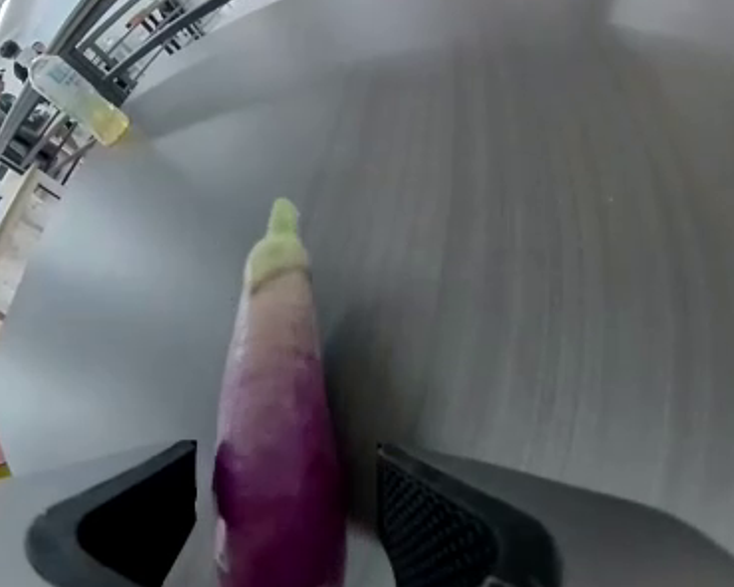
the spot at <160, 335>/the spot at <54, 245> farther from lens	the spot at <54, 245>
depth to the spot at <247, 532>	0.068 m
proximity winner the spot at <56, 144> vs the spot at <243, 225>	the spot at <243, 225>
depth to the spot at <440, 464>	0.072 m
estimated depth of the spot at <176, 383>	0.152 m
the spot at <247, 532>–the spot at <176, 383> distance	0.119 m
